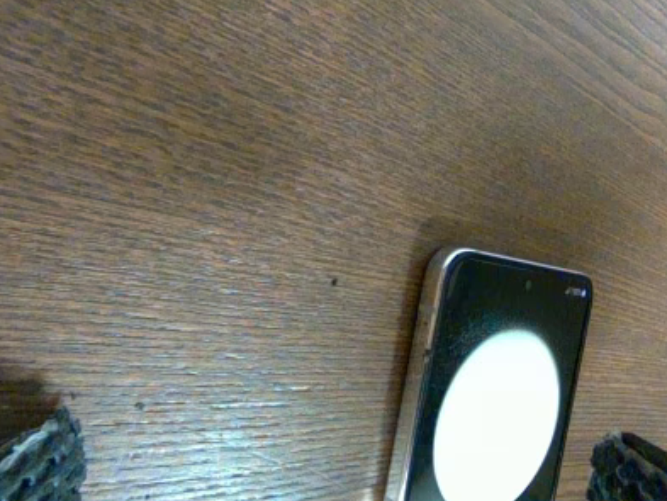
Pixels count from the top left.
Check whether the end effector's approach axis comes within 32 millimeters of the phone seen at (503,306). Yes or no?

No.

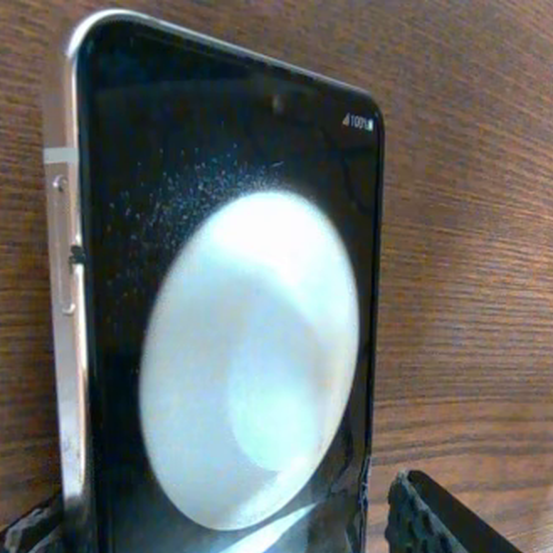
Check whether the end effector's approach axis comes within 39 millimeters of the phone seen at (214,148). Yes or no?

No.

